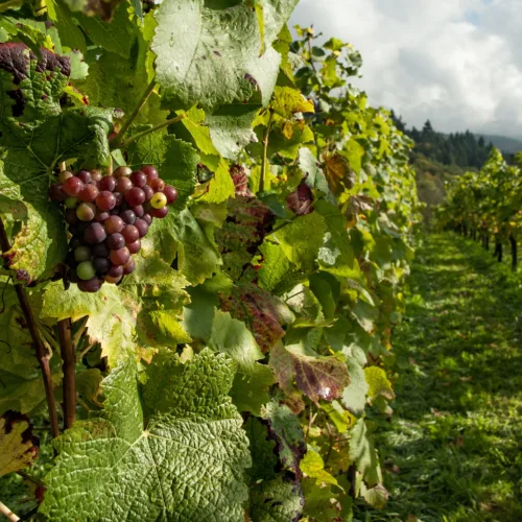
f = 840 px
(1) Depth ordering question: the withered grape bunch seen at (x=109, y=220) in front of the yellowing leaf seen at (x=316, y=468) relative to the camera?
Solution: Yep
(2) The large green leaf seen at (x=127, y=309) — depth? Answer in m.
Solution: 0.659 metres
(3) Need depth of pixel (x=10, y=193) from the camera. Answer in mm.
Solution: 567 millimetres
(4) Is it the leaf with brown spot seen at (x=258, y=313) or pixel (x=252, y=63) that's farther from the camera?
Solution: The leaf with brown spot seen at (x=258, y=313)
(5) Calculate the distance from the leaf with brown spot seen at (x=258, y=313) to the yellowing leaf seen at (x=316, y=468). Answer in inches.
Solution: 11.5 inches
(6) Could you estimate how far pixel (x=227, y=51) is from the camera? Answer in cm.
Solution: 57.9 centimetres
